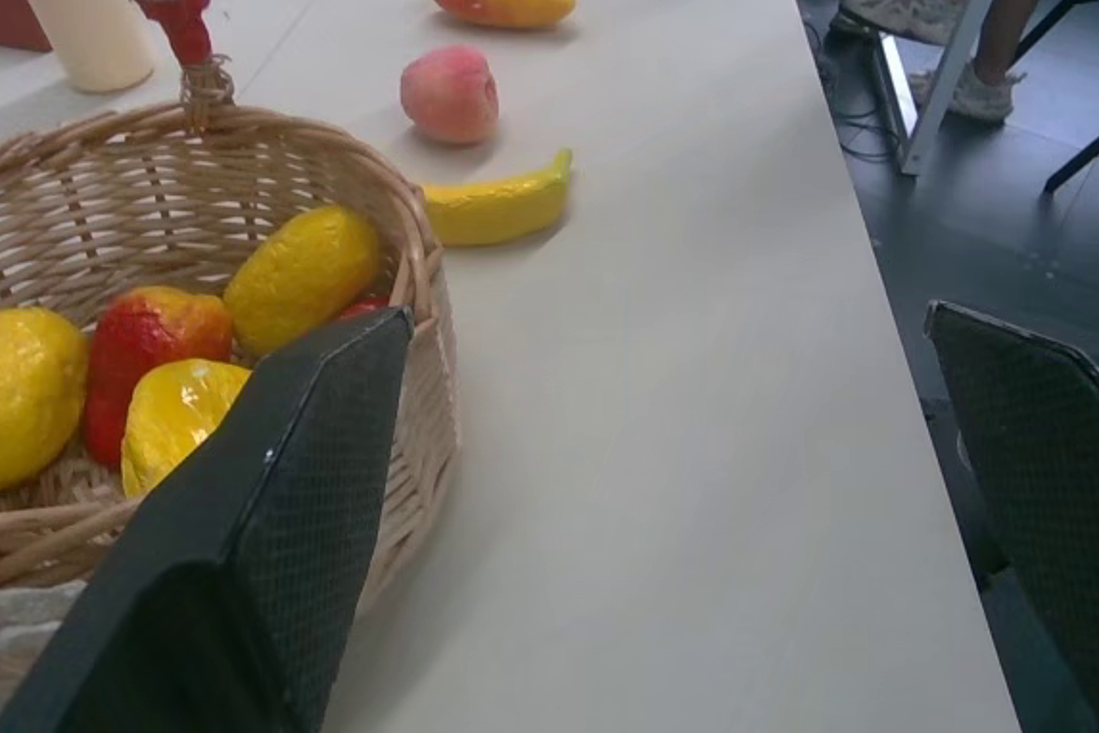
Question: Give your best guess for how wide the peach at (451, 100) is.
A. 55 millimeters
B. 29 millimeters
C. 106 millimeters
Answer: A

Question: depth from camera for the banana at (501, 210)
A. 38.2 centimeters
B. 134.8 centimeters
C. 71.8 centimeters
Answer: A

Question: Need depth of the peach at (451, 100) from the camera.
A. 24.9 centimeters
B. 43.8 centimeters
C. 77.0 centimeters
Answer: B

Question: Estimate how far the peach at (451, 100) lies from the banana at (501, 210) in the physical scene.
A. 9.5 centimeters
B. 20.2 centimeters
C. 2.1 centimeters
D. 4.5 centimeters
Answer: A

